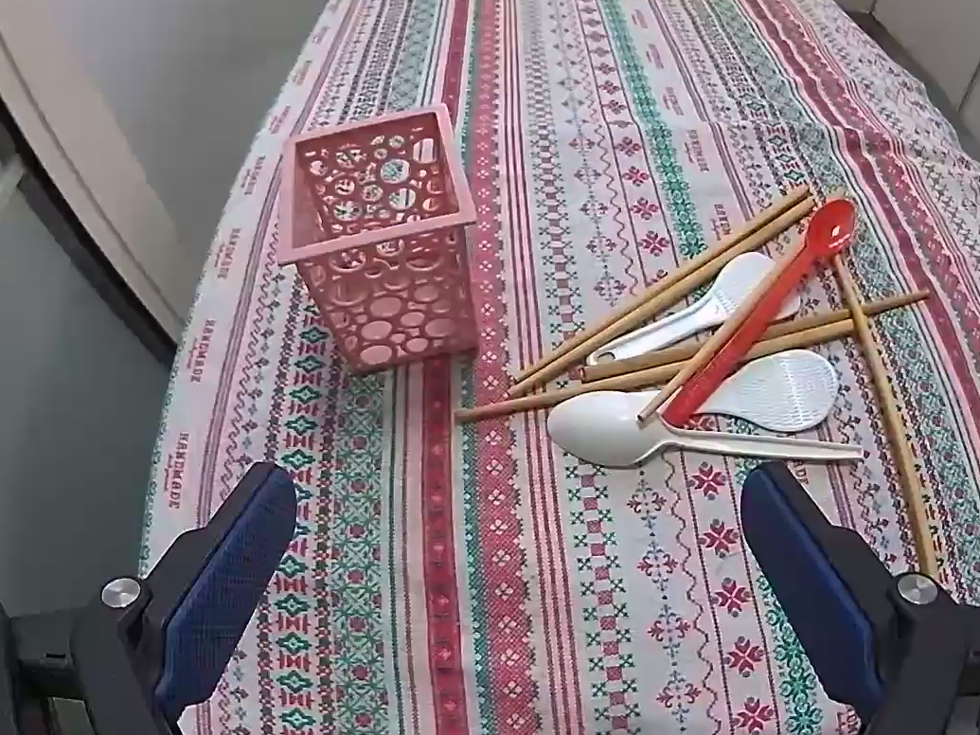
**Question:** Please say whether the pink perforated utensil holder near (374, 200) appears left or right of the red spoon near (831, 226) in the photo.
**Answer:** left

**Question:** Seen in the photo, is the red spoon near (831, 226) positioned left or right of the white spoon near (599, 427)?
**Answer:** right

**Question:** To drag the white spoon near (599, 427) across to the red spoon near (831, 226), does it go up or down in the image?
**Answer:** up

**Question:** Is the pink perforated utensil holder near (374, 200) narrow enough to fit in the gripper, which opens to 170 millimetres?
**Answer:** yes

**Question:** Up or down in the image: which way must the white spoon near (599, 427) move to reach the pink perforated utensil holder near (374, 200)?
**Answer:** up

